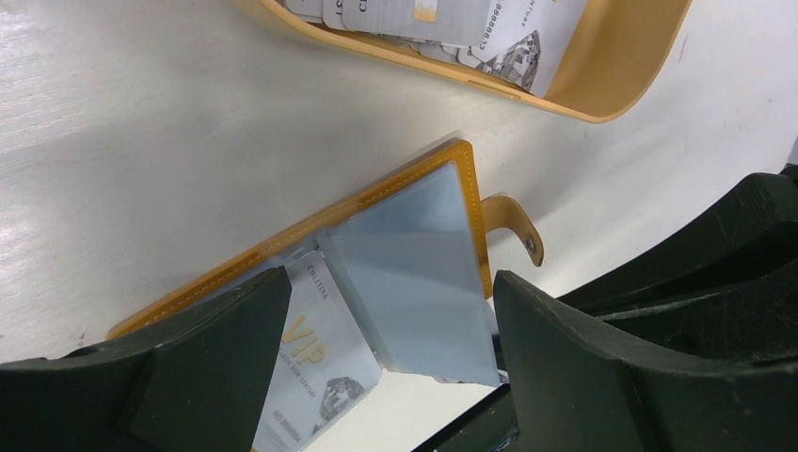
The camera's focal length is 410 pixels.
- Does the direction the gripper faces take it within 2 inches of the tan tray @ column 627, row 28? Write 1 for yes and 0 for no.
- 0
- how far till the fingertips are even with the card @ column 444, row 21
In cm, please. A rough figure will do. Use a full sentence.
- Counting only the direction the gripper points, the card @ column 444, row 21 is ahead of the jaw tips by 5 centimetres.
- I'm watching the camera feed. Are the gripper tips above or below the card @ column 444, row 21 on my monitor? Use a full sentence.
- In the camera image, the gripper tips are below the card @ column 444, row 21.
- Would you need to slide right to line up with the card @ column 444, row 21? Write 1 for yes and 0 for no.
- 1
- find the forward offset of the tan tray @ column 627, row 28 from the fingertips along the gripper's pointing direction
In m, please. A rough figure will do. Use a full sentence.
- The gripper's remaining advance to be level with the tan tray @ column 627, row 28 is 0.11 metres.
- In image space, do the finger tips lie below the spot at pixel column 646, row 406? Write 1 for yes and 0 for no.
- 0.
